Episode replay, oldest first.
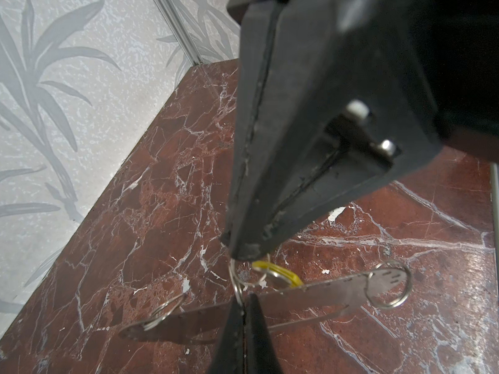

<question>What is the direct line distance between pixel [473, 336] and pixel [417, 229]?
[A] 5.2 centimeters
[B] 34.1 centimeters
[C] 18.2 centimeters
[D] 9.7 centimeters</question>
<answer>D</answer>
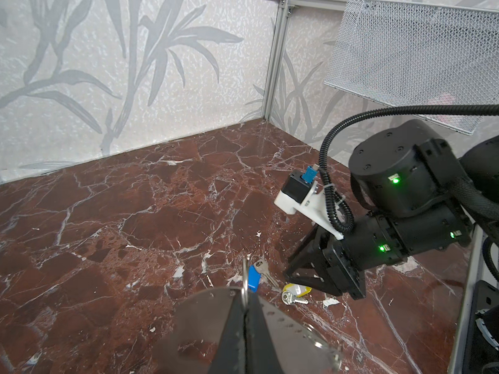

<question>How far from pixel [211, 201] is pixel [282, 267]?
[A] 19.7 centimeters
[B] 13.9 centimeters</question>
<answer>A</answer>
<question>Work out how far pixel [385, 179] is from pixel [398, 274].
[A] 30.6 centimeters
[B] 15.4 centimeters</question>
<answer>A</answer>
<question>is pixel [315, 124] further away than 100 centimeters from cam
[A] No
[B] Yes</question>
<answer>A</answer>
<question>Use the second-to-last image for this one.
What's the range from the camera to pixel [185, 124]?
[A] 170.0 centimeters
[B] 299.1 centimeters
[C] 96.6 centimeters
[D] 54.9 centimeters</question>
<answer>D</answer>
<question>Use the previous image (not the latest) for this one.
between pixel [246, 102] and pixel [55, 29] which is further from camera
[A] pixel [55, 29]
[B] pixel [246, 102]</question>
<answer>A</answer>
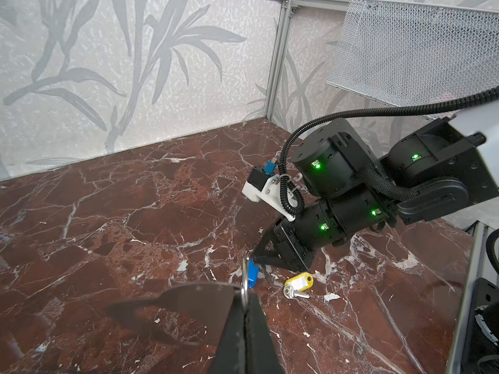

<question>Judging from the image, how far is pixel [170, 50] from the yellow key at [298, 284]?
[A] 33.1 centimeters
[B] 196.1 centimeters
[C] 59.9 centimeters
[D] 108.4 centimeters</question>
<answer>C</answer>
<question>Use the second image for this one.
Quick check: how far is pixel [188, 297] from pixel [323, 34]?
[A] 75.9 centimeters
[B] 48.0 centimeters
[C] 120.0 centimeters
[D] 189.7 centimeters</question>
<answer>A</answer>
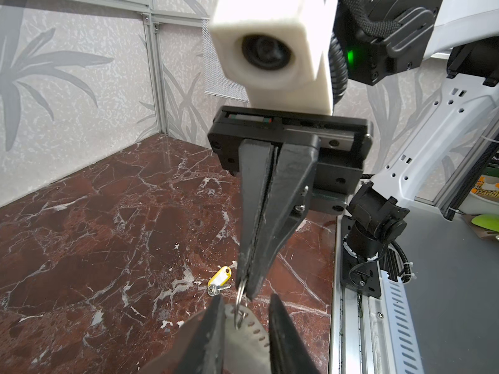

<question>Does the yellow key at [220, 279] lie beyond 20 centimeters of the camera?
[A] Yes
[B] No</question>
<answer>A</answer>
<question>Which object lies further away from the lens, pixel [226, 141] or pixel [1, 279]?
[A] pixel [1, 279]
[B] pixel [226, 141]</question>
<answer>A</answer>
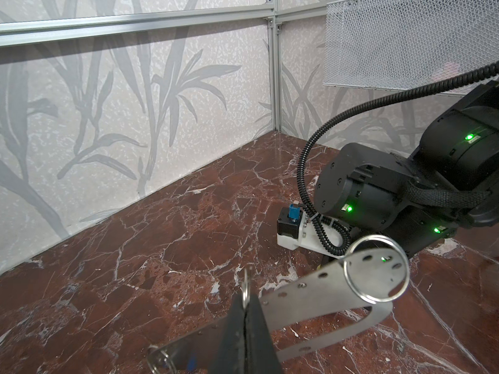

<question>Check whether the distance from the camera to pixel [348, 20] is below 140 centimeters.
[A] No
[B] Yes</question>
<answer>B</answer>
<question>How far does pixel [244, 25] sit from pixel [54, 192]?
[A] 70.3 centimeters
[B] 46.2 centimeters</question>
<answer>A</answer>
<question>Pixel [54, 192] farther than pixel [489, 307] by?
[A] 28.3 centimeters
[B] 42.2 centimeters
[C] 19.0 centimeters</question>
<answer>C</answer>
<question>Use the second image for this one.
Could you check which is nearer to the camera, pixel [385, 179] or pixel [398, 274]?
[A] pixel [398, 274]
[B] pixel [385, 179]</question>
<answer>B</answer>
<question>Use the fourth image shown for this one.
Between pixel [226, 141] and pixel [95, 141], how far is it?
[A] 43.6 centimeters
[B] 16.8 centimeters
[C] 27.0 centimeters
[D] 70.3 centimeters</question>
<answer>D</answer>
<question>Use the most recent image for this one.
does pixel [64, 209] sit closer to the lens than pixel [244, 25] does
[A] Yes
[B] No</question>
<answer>A</answer>
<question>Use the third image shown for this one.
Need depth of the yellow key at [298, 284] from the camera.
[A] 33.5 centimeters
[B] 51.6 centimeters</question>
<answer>A</answer>
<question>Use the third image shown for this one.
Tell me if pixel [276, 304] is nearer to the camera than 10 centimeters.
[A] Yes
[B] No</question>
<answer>B</answer>
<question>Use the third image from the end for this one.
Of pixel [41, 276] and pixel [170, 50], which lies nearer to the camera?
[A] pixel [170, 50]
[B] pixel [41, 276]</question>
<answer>B</answer>
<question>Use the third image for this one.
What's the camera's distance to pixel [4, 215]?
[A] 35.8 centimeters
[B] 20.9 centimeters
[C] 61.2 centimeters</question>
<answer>A</answer>
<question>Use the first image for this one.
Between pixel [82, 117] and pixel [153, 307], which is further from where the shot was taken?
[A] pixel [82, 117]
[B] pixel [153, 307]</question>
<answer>A</answer>
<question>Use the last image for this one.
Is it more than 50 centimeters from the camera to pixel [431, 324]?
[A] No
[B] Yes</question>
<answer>A</answer>
